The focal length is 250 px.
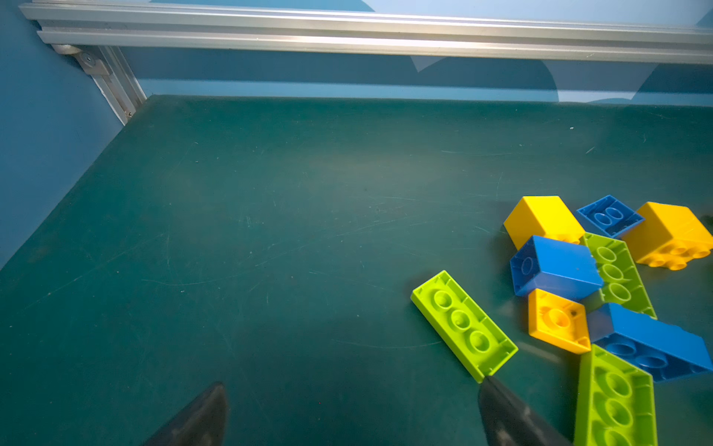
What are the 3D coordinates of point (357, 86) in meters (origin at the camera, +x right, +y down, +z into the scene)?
(0.007, -0.210, 0.362)

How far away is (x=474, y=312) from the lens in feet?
0.541

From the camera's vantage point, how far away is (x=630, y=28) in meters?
0.305

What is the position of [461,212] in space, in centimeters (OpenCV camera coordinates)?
(10.1, -2.5, 23.2)

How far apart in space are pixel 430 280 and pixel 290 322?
0.098m

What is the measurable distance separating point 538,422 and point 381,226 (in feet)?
0.530

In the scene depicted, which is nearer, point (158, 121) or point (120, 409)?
point (120, 409)

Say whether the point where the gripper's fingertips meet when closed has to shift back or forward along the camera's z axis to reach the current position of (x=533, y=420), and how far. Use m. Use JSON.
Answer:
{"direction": "back", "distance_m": 0.023}

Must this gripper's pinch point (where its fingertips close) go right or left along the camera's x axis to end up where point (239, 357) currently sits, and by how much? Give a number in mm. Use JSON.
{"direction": "left", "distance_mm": 68}

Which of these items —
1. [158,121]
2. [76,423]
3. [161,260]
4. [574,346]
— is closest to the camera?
[76,423]

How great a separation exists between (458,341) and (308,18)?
0.333 metres

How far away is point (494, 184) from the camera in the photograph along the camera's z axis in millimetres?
258

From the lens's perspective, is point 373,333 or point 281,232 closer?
point 373,333

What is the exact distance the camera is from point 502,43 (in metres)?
0.306

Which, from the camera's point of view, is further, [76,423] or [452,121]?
[452,121]

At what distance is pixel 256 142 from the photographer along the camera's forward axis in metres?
0.282

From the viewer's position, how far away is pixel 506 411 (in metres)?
0.076

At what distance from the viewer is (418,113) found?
1.098 feet

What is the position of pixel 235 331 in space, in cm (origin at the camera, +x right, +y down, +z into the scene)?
(-7.6, 5.4, 16.2)

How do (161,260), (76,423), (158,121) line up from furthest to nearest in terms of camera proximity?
(158,121), (161,260), (76,423)

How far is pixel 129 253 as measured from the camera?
193mm

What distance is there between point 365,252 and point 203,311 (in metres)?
0.121

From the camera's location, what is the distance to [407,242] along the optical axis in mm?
209

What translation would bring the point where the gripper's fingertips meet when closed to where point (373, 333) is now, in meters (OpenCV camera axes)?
(0.014, 0.006, 0.071)

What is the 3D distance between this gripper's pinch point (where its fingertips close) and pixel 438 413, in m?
0.079

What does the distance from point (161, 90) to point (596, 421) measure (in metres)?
0.536

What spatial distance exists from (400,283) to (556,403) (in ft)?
0.365
